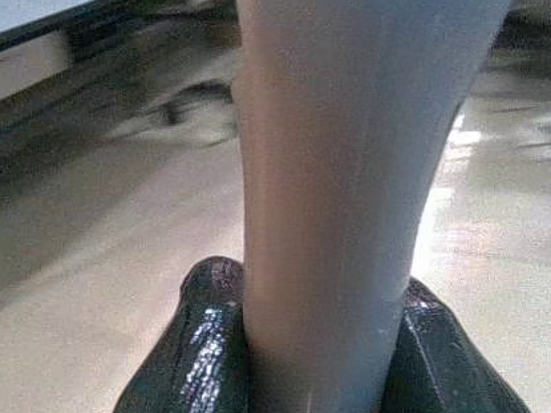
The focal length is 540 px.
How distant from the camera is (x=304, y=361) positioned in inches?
2.52

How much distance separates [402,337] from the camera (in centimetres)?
7.1

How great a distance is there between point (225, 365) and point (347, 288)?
1.8cm

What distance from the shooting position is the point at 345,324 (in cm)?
6.1

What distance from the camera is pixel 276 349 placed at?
0.065 m

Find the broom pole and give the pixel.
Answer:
[340,185]

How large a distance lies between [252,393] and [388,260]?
0.027 meters

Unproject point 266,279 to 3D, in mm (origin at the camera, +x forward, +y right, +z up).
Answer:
(62, -1, -8)

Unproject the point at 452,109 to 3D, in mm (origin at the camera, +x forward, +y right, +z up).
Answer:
(66, 21, 11)

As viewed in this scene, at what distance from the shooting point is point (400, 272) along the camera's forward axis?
0.061 metres

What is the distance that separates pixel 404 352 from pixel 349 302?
1.6 centimetres

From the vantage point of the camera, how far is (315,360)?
6.4 centimetres

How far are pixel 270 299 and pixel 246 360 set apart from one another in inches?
0.42

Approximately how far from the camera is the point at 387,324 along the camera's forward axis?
6.4 centimetres

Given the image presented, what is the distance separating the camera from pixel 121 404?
65 millimetres
